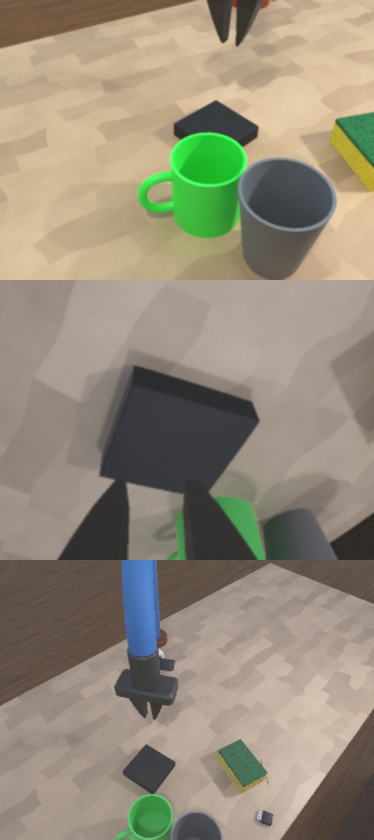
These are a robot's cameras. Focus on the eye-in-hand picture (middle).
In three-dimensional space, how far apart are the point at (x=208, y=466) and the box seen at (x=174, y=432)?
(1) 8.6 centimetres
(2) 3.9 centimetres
(2) 3.9 centimetres
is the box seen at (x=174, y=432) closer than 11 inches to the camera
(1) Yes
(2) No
(1) Yes
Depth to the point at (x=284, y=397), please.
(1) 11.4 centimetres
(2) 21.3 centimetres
(2) 21.3 centimetres
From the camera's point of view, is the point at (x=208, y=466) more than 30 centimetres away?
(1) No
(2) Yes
(1) No
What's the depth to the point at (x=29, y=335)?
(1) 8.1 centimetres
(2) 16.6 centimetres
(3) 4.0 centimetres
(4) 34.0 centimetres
(2) 16.6 centimetres
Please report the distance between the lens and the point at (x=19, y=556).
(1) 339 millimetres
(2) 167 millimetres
(1) 339 millimetres
